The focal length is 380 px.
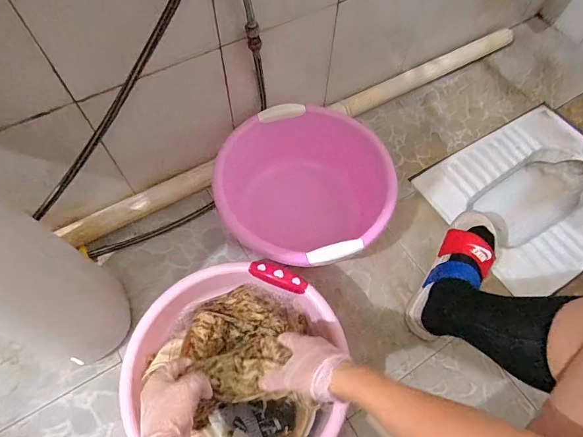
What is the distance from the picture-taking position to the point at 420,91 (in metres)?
1.007

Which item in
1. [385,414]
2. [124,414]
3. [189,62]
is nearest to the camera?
[385,414]

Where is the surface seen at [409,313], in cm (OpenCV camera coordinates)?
(22.7, 18.3, 72.7)

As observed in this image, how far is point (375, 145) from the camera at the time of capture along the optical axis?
28.92 inches

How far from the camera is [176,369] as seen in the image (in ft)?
1.550

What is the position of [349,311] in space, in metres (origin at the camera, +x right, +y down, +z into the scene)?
(0.114, 0.182, 0.741)

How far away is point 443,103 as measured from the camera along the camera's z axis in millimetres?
996

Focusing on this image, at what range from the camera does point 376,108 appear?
38.63 inches

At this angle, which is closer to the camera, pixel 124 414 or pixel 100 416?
pixel 124 414

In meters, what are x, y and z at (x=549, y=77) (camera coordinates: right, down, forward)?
(0.707, -0.385, 1.031)

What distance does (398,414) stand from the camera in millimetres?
376

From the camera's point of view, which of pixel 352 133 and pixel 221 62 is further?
pixel 352 133

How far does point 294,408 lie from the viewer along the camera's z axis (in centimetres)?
54.0

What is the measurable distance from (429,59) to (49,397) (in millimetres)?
1112

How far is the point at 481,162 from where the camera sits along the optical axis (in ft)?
3.008

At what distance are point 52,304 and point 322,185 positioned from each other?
57.3 centimetres

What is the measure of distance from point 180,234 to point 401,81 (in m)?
0.671

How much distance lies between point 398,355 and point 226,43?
63.6 cm

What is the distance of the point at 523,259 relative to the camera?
800 millimetres

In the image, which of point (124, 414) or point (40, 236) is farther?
point (40, 236)

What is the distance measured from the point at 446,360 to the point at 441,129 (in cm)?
56.1

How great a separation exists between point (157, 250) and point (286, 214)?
283mm

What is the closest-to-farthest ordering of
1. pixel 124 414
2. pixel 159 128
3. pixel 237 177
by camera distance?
1. pixel 124 414
2. pixel 159 128
3. pixel 237 177
